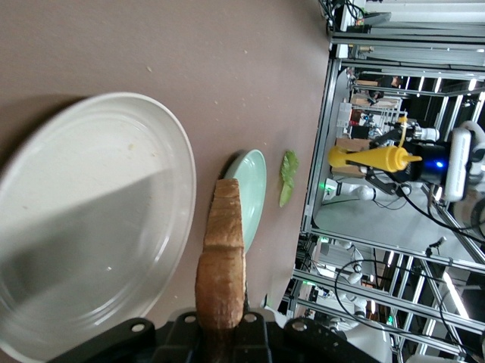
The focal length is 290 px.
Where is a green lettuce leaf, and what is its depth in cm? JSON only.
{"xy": [288, 175], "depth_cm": 85.8}
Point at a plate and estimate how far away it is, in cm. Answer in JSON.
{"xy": [91, 219], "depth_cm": 21.5}
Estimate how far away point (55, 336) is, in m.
0.189
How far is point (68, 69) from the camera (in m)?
0.182
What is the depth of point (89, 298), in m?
0.220
